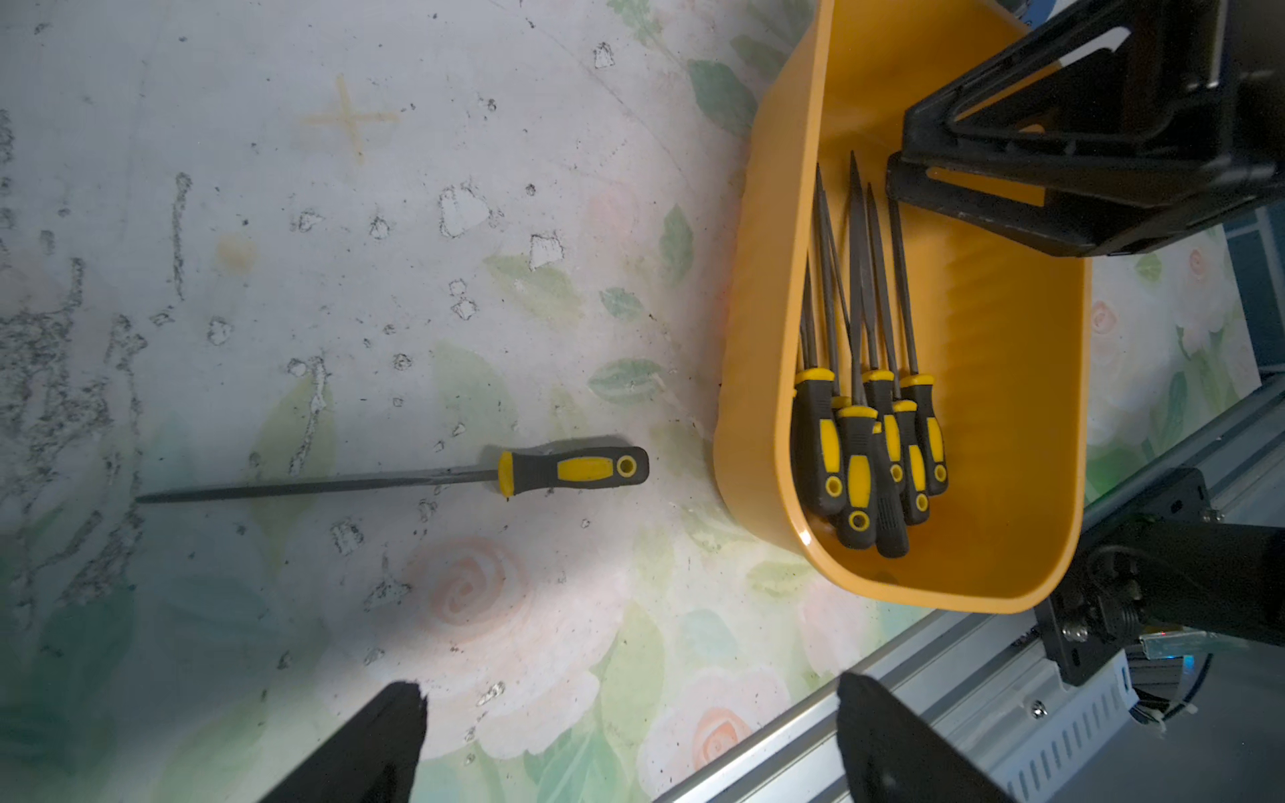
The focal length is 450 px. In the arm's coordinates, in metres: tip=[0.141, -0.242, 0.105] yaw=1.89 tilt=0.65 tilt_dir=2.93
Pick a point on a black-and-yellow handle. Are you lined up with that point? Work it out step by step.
Black-and-yellow handle: pixel (600, 466)
Where the gripper would land if it went straight down: (548, 572)
Error right in the picture ≈ 0.016 m
Error up in the picture ≈ 0.040 m
Picture right, in the arm's axes = (cos(yaw), sin(yaw)) = (cos(1.89), sin(1.89)) = (-0.314, 0.949)
Picture up, in the arm's axes = (-sin(yaw), cos(yaw)) = (-0.949, -0.314)
Move = error right · picture right + error up · picture up = 0.016 · (-0.314, 0.949) + 0.040 · (-0.949, -0.314) = (-0.043, 0.003) m
New position = tip + move = (0.141, -0.242) + (-0.043, 0.003) = (0.098, -0.239) m
Length of the move = √((-0.043)² + 0.003²) = 0.043 m
Lined up (within 0.02 m)? 0.043 ≥ 0.02, so no
